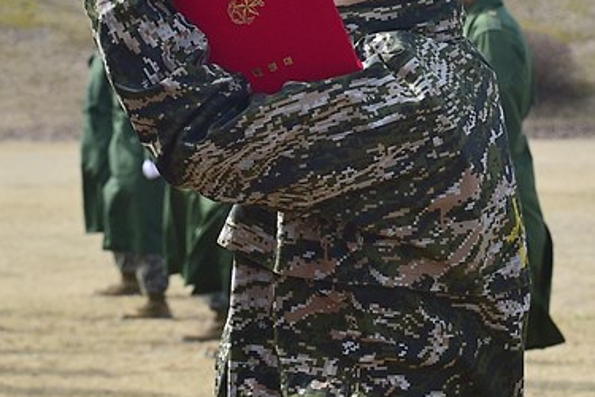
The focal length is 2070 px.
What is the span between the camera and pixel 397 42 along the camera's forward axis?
11.4 feet

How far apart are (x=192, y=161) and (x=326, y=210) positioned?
27 centimetres

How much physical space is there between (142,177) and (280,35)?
10837mm

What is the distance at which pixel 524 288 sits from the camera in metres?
3.70

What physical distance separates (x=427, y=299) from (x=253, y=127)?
48 centimetres

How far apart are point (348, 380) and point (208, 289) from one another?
28.4ft

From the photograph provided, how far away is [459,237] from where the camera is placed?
352cm

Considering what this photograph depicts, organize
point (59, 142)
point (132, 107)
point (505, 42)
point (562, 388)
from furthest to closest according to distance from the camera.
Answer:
point (59, 142), point (562, 388), point (505, 42), point (132, 107)

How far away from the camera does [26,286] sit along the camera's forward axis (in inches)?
618

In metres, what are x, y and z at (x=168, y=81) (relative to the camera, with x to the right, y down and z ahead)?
(-0.20, -0.18, 3.28)

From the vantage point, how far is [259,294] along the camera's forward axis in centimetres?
361

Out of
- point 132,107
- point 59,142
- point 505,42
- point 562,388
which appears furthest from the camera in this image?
point 59,142

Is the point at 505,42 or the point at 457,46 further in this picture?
the point at 505,42

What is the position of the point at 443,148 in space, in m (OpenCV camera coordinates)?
(0.24, -0.08, 3.46)

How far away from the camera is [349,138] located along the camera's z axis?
334cm

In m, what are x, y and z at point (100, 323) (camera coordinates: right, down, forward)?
(-1.30, 0.82, 13.65)

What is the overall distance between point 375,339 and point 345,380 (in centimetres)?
9

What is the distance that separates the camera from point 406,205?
11.4 feet

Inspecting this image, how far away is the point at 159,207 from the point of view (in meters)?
14.3

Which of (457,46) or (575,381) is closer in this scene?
(457,46)

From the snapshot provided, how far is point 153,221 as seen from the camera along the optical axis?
14.3 m

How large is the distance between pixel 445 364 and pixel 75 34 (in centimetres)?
3740

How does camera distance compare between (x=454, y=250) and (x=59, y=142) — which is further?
(x=59, y=142)
